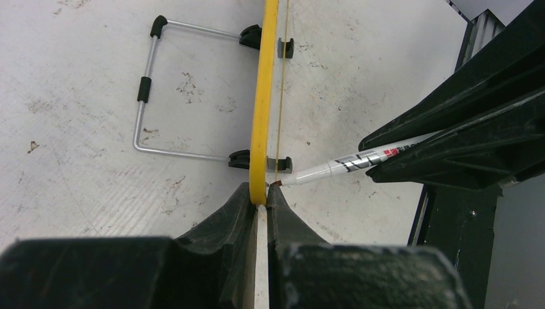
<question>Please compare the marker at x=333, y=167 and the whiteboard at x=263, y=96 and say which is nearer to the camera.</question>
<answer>the whiteboard</answer>
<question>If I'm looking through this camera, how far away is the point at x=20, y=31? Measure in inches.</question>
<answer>approx. 10.3 inches</answer>
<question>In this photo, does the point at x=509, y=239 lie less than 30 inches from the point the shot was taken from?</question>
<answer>yes</answer>
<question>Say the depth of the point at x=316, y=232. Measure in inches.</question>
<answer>approx. 13.0 inches</answer>
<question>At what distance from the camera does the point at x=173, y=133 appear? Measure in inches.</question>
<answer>approx. 11.5 inches</answer>
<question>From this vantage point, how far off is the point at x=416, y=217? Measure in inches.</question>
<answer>approx. 15.6 inches</answer>
